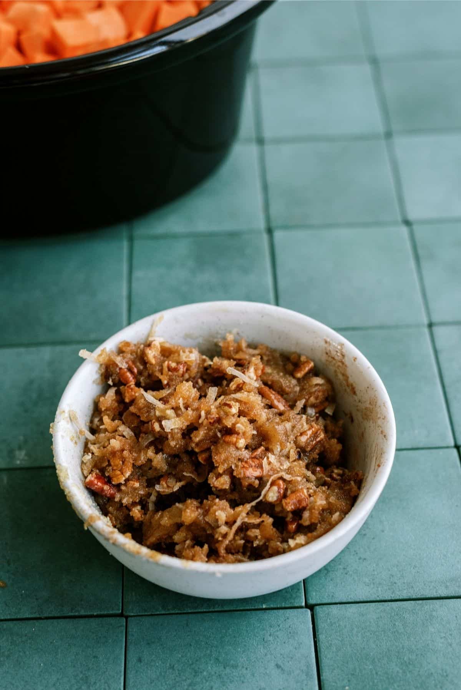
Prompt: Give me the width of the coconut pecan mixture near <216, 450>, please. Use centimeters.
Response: 12.7 centimeters

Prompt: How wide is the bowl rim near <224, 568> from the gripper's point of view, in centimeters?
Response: 15.0 centimeters

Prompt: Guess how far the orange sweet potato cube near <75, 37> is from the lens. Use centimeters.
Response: 60.9 centimeters

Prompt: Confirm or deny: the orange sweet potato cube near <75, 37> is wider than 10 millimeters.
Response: Yep

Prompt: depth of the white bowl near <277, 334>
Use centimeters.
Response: 55.4 centimeters

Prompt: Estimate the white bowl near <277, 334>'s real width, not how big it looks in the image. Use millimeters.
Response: 155 millimeters

